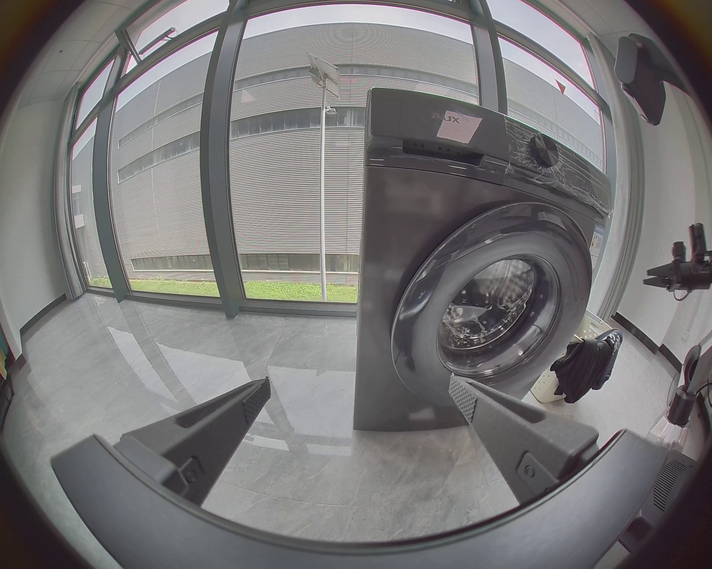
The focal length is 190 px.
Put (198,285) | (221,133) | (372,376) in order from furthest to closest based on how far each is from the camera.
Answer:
(198,285)
(221,133)
(372,376)

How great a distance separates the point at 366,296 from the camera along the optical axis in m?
0.325

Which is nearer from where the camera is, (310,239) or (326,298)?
(310,239)

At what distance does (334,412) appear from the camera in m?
0.604

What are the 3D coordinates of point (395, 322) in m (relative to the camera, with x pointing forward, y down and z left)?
(0.306, 0.062, -0.065)

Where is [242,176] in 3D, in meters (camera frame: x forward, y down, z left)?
(0.896, -0.601, 0.626)

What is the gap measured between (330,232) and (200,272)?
96.9 centimetres

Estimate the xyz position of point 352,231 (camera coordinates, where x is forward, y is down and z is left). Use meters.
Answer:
(1.027, -0.287, 0.013)

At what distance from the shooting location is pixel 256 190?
3.061 feet

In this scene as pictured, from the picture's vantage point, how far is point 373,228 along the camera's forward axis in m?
0.278

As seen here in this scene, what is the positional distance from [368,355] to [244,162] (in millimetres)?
1143

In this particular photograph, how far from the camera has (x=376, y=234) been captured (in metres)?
0.281

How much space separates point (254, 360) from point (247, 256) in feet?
2.098

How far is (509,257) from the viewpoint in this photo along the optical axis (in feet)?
0.885

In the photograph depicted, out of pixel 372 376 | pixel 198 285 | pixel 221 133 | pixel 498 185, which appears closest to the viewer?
pixel 498 185

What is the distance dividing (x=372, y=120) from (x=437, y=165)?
10.8 cm

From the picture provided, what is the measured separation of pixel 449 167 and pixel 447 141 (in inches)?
1.46

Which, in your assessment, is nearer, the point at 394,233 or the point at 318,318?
the point at 394,233

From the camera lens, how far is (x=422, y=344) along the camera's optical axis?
0.333 metres

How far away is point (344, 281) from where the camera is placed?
1.157m

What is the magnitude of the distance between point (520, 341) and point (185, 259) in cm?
179.4

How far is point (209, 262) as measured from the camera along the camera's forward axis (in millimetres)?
1097

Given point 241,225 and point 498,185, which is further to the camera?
point 241,225
